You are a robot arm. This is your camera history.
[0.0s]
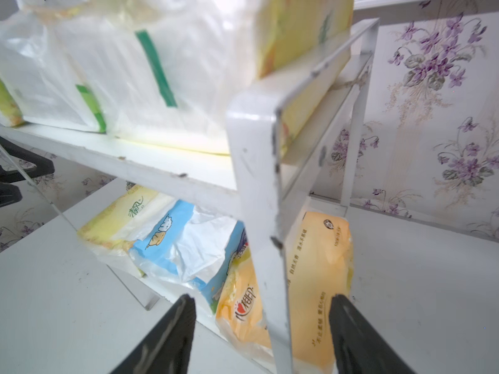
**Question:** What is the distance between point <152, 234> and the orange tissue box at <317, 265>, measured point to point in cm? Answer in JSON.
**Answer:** {"value_cm": 17.0}

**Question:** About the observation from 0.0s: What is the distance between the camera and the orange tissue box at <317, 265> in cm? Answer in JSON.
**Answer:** {"value_cm": 18.1}

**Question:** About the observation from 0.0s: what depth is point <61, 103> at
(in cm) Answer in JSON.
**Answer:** {"value_cm": 11.0}

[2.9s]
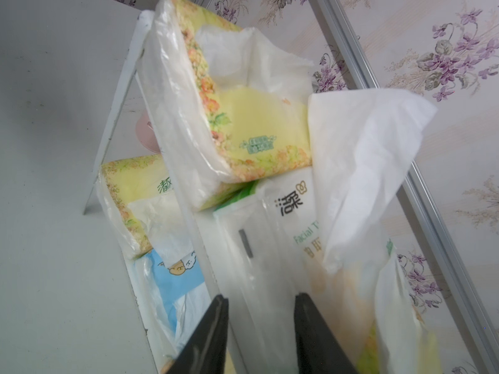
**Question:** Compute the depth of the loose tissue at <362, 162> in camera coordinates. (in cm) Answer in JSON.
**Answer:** {"value_cm": 9.1}

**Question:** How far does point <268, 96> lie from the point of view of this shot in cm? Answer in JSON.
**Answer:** {"value_cm": 11.6}

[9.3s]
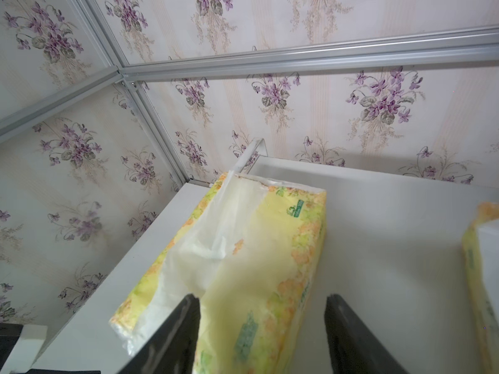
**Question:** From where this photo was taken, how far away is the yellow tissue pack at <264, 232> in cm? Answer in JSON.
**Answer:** {"value_cm": 13.8}

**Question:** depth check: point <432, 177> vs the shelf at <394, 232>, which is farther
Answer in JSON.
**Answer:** {"value": "point <432, 177>"}

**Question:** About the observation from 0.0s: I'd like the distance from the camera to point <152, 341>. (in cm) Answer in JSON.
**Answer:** {"value_cm": 7.1}

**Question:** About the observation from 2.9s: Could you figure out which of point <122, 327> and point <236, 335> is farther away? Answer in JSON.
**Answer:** {"value": "point <122, 327>"}

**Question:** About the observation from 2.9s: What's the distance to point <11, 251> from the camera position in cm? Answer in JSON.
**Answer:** {"value_cm": 30.2}

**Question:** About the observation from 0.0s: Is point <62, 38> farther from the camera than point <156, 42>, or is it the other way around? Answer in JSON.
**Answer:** {"value": "point <62, 38>"}

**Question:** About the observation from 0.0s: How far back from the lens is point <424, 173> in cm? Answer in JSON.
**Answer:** {"value_cm": 43.7}

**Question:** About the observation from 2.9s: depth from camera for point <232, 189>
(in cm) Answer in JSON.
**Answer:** {"value_cm": 10.2}

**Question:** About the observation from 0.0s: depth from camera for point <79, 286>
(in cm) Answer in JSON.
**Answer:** {"value_cm": 45.3}

